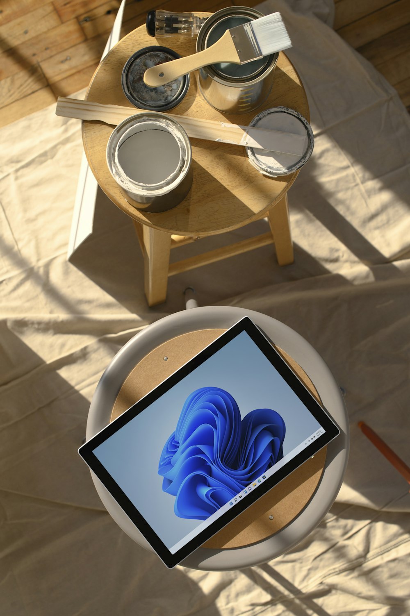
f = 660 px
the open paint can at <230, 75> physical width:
9 centimeters
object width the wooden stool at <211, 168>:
31 centimeters
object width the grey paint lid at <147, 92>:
9 centimeters
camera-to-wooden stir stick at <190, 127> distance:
82 centimeters
